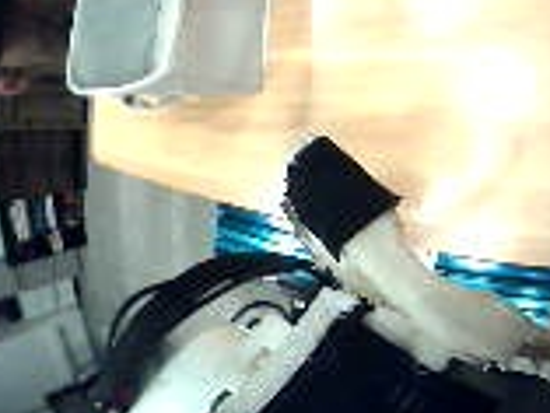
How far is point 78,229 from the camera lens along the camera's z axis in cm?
225.4

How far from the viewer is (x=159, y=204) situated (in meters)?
1.61

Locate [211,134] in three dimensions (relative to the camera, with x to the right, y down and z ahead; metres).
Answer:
(-0.095, -0.106, 0.375)

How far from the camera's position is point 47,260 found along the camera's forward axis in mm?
2075

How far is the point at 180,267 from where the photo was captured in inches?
65.08

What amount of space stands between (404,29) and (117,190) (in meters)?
2.10

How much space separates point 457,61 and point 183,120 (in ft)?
1.28

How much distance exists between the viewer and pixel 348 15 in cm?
24.6

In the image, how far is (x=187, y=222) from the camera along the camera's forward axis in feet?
4.98

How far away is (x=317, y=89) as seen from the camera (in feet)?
0.95

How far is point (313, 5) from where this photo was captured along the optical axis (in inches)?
10.17

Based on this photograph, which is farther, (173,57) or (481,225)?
(481,225)

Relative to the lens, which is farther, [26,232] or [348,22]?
[26,232]

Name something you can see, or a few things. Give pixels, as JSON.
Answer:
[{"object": "wooden table", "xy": [520, 99]}]

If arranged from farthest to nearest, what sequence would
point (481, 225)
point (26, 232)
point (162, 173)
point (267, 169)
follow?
point (26, 232) > point (162, 173) > point (267, 169) > point (481, 225)

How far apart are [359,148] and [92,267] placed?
9.585ft

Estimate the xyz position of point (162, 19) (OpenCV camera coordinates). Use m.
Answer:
(-0.195, -0.317, 0.351)

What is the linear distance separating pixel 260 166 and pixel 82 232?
8.944 feet
